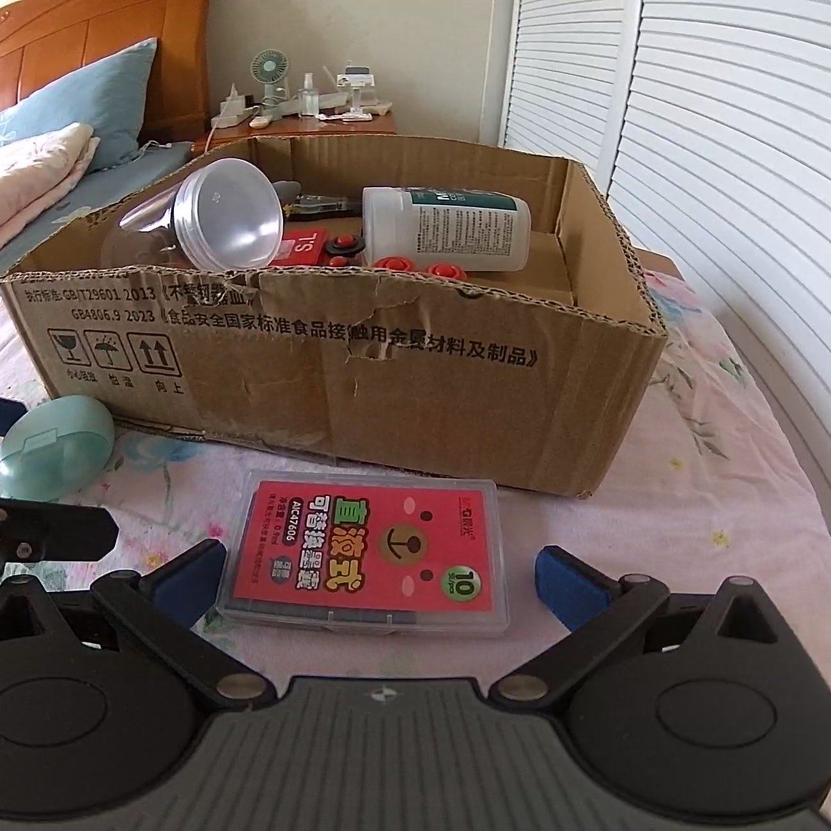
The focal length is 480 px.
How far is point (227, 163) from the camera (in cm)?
16.8
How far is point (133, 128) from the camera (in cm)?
86.2
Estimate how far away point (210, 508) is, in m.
0.165
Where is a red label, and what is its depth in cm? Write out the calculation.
Pixel: (368, 557)
Opposite edges: (242, 541), (488, 553)
Size in the image = √((488 - 242)² + (553 - 541)²) = 246 px
Real size ≈ 7.8 cm
Distance = focal length · real size / size in the image = 480 · 7.8 / 246 = 15.2 cm
